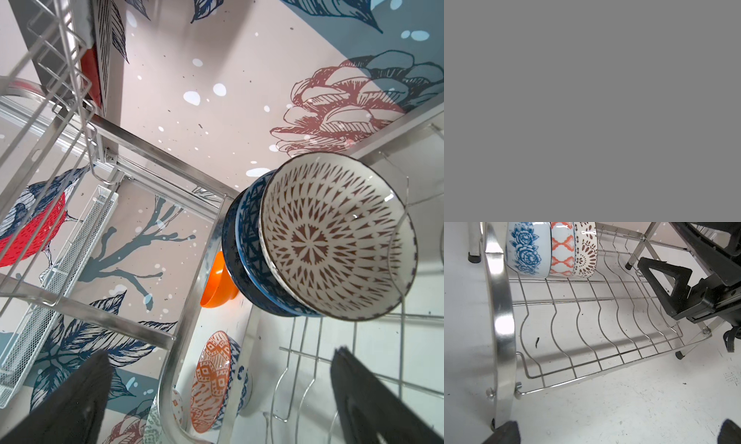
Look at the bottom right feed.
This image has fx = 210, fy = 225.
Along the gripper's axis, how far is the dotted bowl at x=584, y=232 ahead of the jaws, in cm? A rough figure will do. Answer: 20 cm
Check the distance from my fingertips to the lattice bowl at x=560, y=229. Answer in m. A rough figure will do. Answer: 0.20 m
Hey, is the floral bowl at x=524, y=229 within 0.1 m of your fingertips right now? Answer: no
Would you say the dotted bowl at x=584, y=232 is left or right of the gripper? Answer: left
